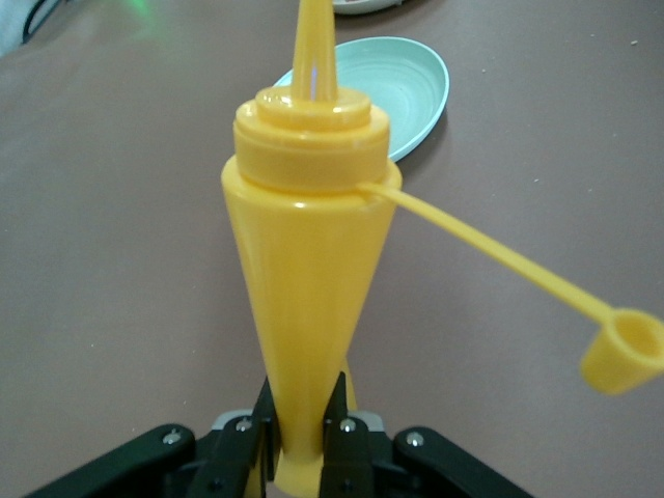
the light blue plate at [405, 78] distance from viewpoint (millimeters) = 412
